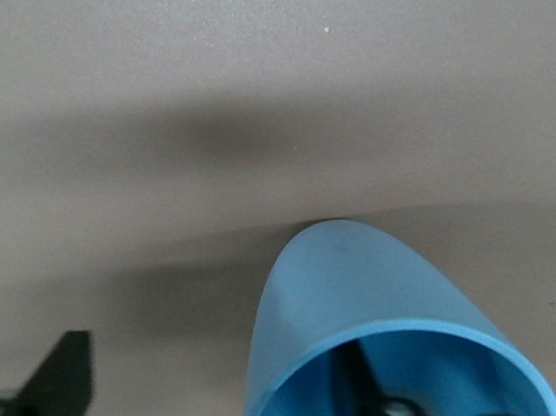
<question>how much do we shift the wrist sideways to center the fingers on the blue cup</question>
<answer>right: 3.9 cm</answer>
